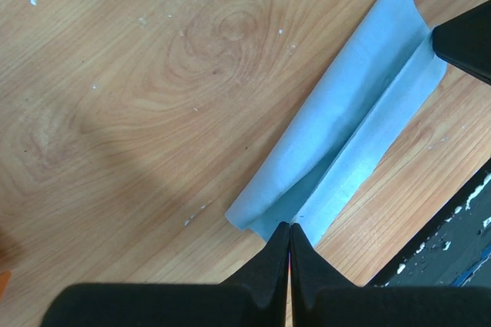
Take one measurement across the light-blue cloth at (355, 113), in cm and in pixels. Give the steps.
Real size ~ 13.2 cm
Edges: (265, 239), (423, 20)
Size in pixels = sqrt((423 - 265)**2 + (239 - 20)**2) = 270 px
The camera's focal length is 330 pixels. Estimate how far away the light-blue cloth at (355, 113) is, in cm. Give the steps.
Depth = focal length * real size / size in pixels = 330 * 13.2 / 270 = 16.1 cm
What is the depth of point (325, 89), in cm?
15.1
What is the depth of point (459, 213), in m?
0.235
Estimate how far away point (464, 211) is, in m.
0.237
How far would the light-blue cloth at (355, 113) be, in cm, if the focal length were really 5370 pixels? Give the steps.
Depth = focal length * real size / size in pixels = 5370 * 13.2 / 270 = 262.5 cm
